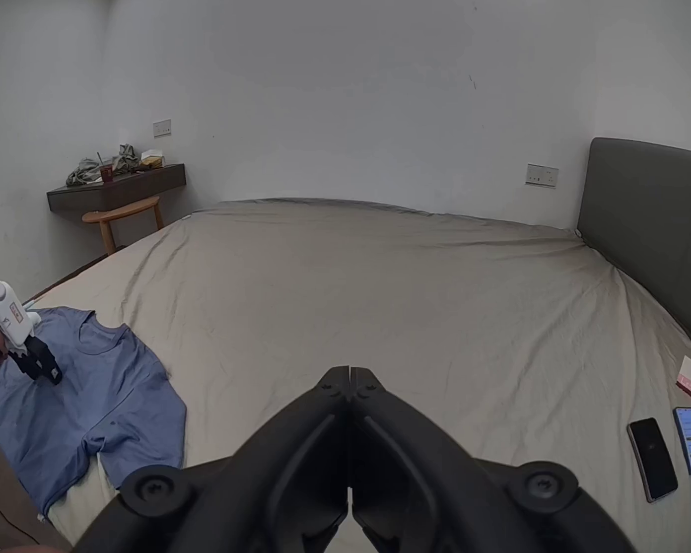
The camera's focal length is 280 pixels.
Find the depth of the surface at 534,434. 12.5 inches
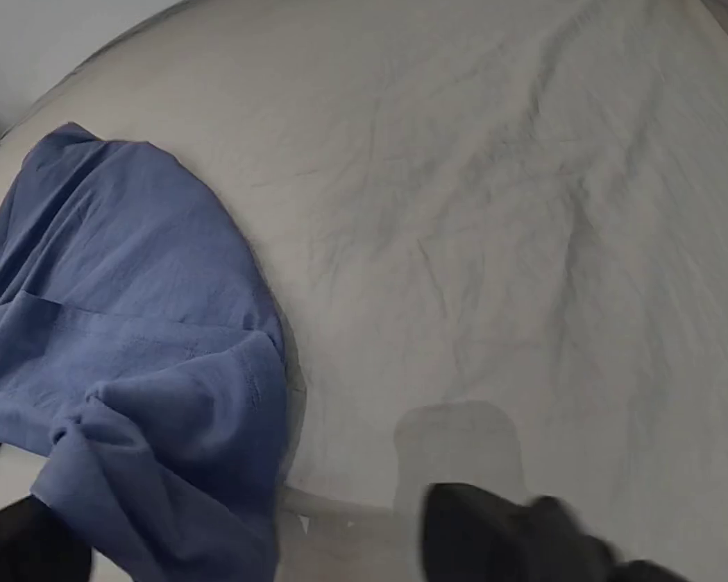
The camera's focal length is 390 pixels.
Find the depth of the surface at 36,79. 38.2 inches
